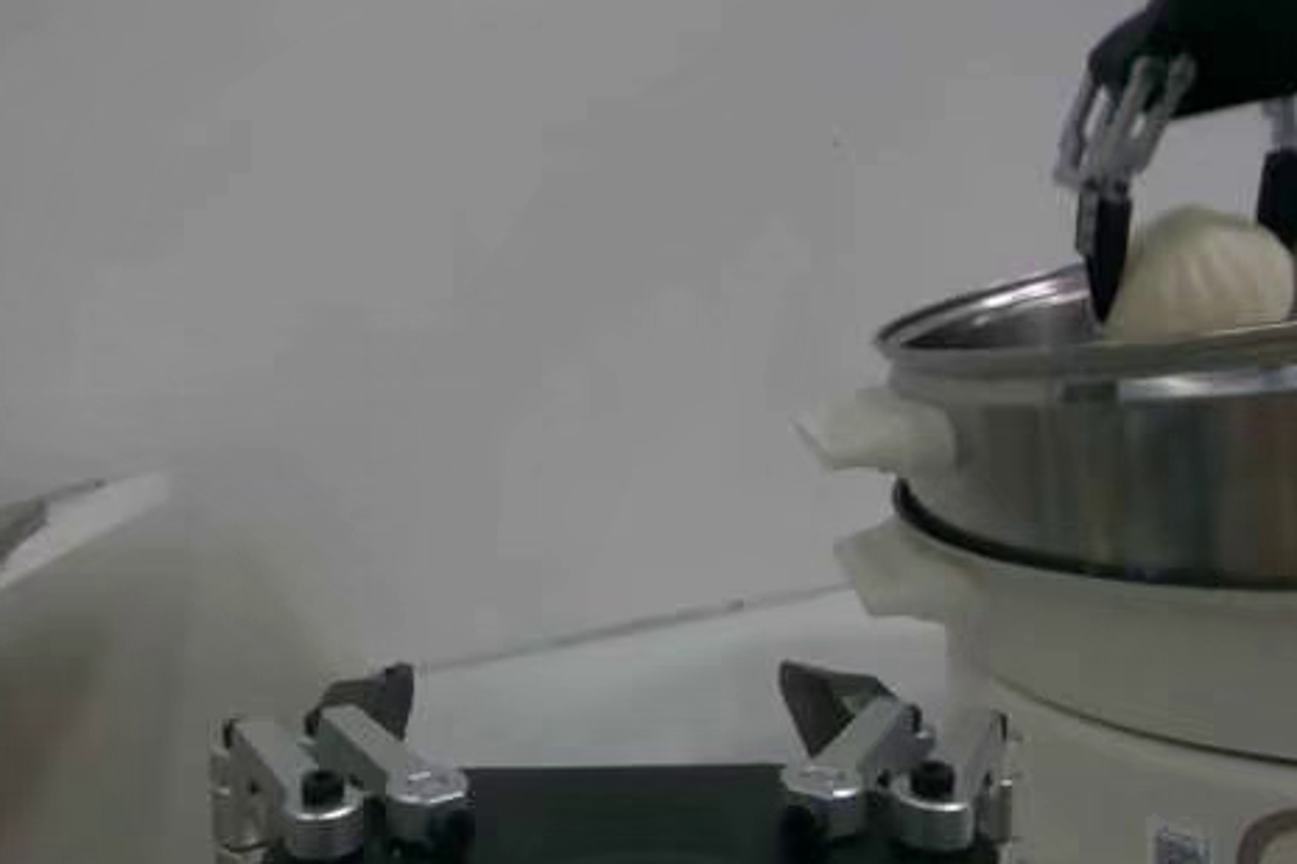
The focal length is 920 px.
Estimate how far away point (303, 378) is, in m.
0.710
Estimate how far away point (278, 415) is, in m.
0.717
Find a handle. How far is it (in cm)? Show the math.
Position in the image: (881, 432)
Edges: (800, 433), (951, 433)
Size in pixels = 951 - 800 = 151 px
True size ≈ 5.7 cm
Distance from the camera = focal length × true size / size in pixels = 920 × 5.7 / 151 = 34.7 cm
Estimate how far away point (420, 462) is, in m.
0.717
